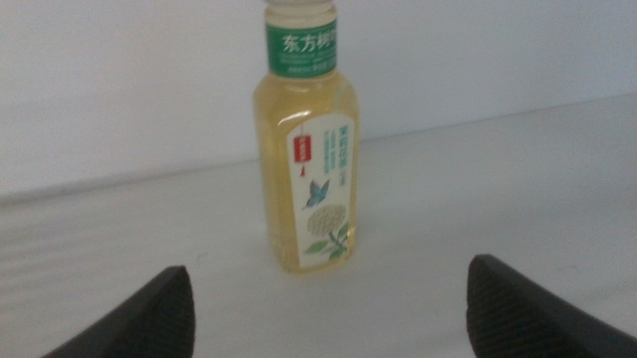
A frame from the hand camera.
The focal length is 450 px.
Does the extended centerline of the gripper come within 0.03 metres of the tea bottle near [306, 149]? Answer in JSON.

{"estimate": true}

